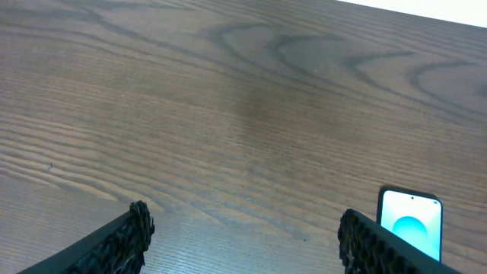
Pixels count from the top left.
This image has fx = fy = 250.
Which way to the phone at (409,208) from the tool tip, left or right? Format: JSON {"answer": "right"}
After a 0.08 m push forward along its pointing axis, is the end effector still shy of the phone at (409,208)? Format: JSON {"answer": true}
